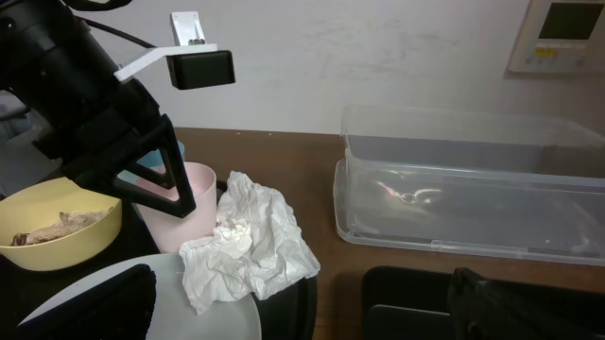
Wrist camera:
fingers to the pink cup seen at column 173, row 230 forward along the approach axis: 15.7 centimetres
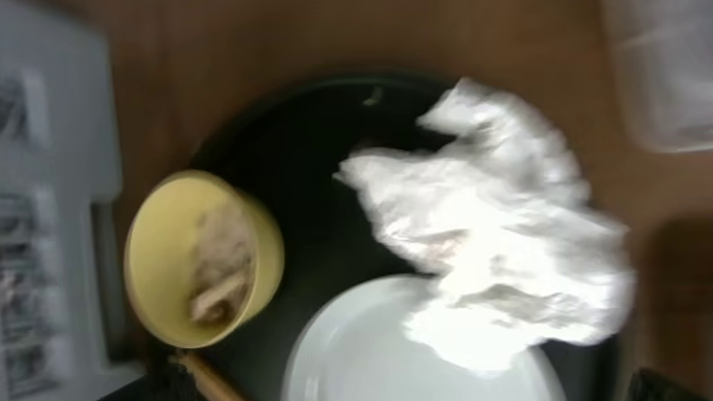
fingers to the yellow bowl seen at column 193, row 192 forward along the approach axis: 24.4 centimetres
